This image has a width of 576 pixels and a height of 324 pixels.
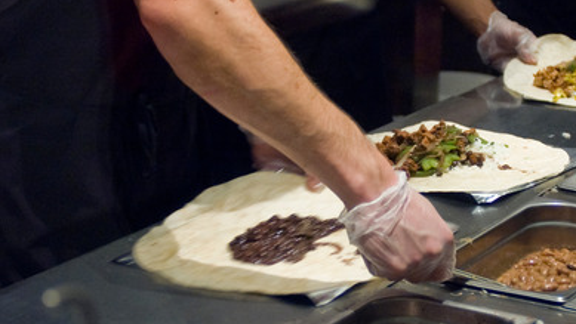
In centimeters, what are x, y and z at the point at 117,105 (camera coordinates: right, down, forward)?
(-44, -14, 255)

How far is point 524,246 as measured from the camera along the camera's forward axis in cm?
207

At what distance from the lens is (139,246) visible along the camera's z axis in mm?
2060

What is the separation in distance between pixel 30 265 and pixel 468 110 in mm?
1338

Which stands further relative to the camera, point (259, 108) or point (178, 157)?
point (178, 157)

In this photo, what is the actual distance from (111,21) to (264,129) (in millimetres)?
955

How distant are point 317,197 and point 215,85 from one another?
2.34ft

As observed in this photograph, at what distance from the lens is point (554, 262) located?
195cm

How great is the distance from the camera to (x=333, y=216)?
2.18m

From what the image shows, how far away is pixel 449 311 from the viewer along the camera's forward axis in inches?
65.3

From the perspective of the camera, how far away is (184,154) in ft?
8.80

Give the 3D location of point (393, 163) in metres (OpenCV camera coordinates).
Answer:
(0.26, 0.00, 2.39)

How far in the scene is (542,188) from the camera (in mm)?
2210

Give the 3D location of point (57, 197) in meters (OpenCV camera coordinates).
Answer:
(-0.59, 0.09, 2.54)

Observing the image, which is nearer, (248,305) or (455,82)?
(248,305)

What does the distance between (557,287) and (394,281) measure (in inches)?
13.5

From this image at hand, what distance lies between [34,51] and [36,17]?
0.08 meters

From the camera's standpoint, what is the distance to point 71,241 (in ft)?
8.49

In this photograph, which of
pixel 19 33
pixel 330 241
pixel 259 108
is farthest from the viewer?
pixel 19 33

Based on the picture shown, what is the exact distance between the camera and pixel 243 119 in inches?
67.3

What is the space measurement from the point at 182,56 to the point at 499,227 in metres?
0.78

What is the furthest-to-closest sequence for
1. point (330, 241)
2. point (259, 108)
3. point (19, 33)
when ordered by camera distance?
point (19, 33) → point (330, 241) → point (259, 108)

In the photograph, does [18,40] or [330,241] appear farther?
[18,40]
